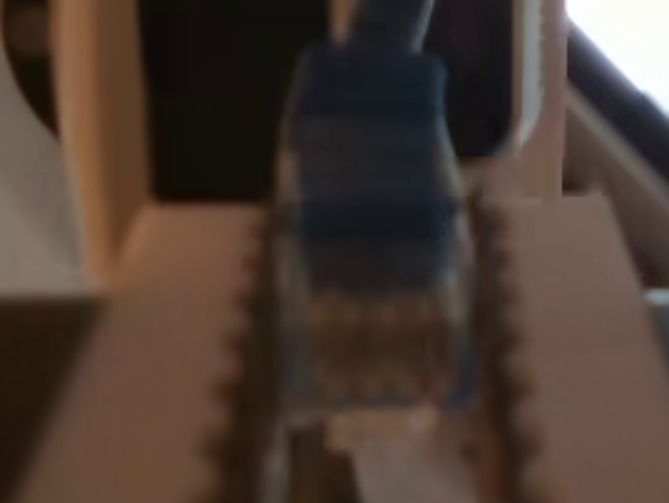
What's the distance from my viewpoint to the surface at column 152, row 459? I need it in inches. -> 3.3
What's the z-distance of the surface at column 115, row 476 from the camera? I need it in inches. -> 3.3
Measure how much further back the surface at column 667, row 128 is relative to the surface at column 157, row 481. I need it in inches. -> 89.0
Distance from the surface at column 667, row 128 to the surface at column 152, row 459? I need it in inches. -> 91.7
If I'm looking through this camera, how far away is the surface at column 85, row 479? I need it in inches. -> 3.2
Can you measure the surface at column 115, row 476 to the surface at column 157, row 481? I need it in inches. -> 0.1
